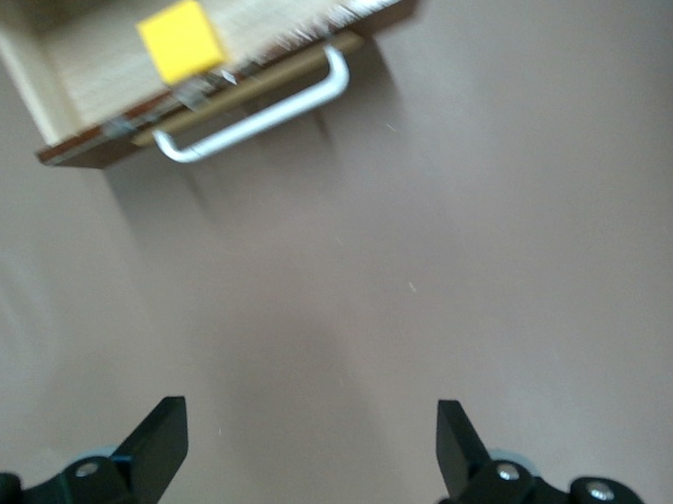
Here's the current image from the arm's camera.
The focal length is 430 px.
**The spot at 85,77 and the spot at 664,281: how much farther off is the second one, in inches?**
4.3 inches.

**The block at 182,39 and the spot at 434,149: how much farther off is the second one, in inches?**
6.5 inches.

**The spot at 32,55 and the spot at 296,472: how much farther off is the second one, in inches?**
7.3 inches.

